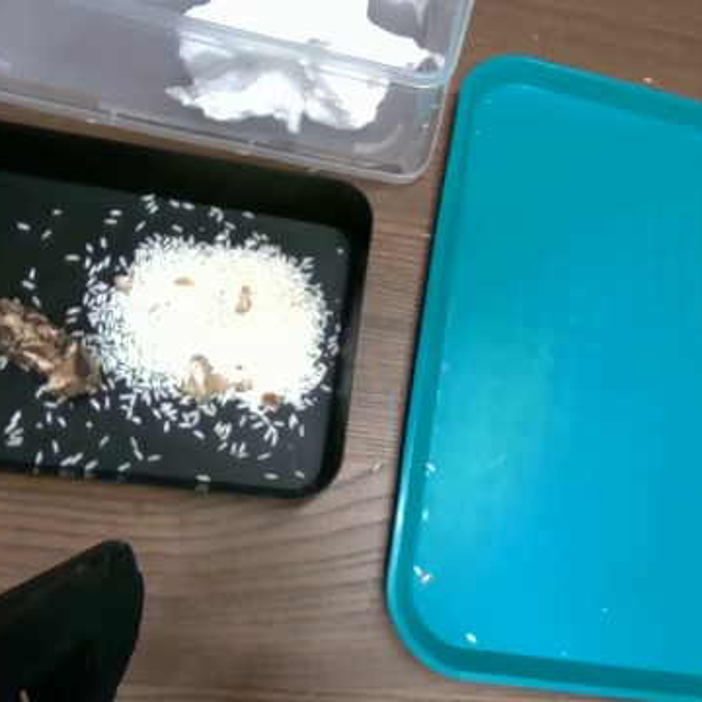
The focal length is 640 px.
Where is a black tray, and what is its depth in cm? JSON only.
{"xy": [0, 174], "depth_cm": 36.7}
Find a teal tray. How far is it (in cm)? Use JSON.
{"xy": [632, 428], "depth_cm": 40.5}
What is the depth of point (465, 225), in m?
0.424
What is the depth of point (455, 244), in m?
0.416
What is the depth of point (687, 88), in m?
0.506
